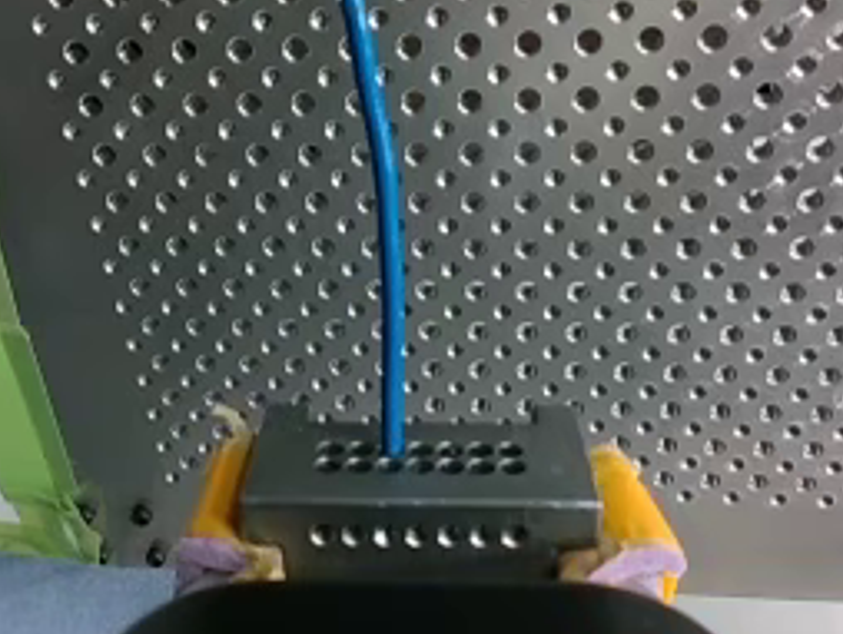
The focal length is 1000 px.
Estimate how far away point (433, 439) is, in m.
0.12
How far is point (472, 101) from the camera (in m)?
0.35
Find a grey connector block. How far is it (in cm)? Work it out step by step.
Pixel: (416, 496)
Endpoints: (240, 491), (596, 496)
Apparent span = √((596 − 240)² + (496 − 491)²) = 356 px
Actual span ≈ 4.1 cm
Depth = focal length × actual span / apparent span = 1000 × 4.1 / 356 = 11.5 cm
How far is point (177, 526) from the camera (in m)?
0.50
